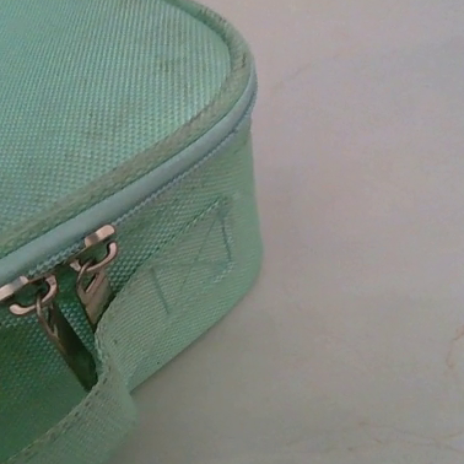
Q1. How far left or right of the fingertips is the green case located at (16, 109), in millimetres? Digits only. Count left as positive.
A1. +58

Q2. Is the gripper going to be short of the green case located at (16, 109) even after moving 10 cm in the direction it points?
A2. Nope.

